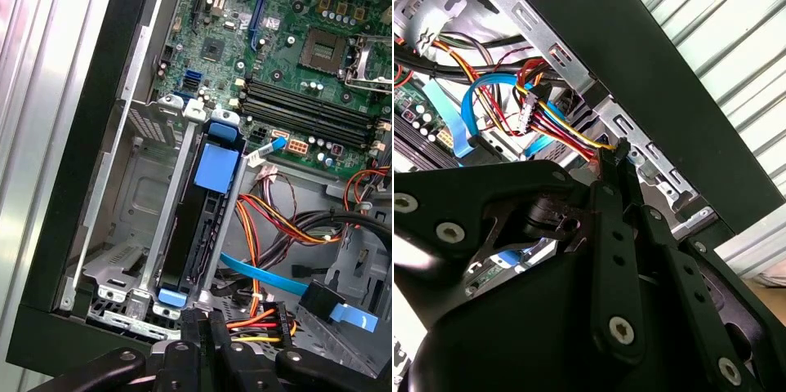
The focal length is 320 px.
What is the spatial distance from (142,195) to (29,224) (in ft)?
0.43

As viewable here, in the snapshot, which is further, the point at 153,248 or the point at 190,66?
the point at 190,66

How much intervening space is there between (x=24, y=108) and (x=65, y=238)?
0.24m

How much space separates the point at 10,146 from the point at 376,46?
407mm

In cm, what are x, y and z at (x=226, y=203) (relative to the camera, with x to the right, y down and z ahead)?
(2.0, 0.5, 20.8)

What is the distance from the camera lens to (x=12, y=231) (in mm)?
353

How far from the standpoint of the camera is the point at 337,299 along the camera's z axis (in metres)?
0.15

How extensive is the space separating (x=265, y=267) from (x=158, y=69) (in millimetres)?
225

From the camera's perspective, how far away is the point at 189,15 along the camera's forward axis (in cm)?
33.7

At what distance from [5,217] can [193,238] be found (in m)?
0.26

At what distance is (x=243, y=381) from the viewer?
84 mm

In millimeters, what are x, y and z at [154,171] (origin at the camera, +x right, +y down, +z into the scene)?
(-45, -27, 351)

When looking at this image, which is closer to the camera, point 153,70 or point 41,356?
point 41,356

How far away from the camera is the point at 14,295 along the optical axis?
13.97 inches

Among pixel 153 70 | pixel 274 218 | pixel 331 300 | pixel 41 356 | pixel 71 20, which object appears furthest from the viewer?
pixel 71 20

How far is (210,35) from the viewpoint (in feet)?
1.11

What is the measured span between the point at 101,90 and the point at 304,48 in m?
0.25

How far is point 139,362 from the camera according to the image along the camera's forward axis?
96mm

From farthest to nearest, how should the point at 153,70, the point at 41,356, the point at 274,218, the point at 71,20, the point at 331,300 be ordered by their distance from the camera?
the point at 71,20 > the point at 153,70 > the point at 274,218 > the point at 41,356 > the point at 331,300

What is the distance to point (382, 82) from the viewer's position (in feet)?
1.06

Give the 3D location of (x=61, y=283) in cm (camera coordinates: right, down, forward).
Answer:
(-7.7, 5.0, 18.2)

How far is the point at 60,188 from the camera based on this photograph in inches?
7.03

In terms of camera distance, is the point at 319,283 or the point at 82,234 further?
the point at 82,234
